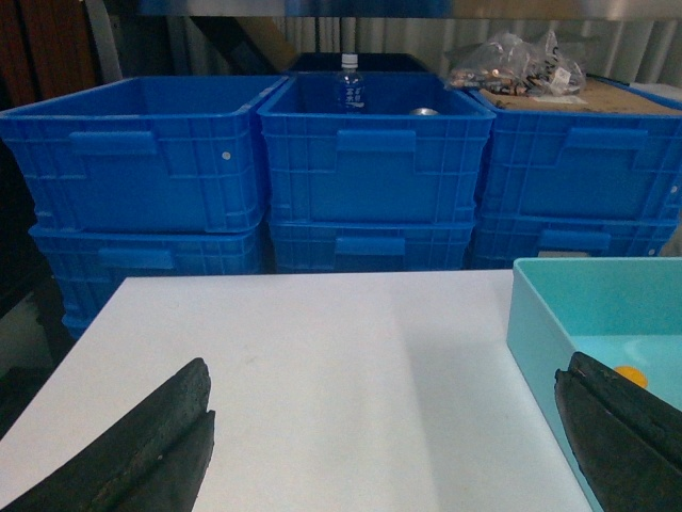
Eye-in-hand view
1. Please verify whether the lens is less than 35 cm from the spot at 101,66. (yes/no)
No
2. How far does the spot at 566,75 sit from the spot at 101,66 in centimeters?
85.9 cm
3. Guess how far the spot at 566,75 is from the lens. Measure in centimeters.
77.3 cm
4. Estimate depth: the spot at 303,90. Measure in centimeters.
90.0 cm
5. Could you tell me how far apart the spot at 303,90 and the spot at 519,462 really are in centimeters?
80.0 cm
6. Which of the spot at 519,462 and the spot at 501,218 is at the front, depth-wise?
The spot at 519,462
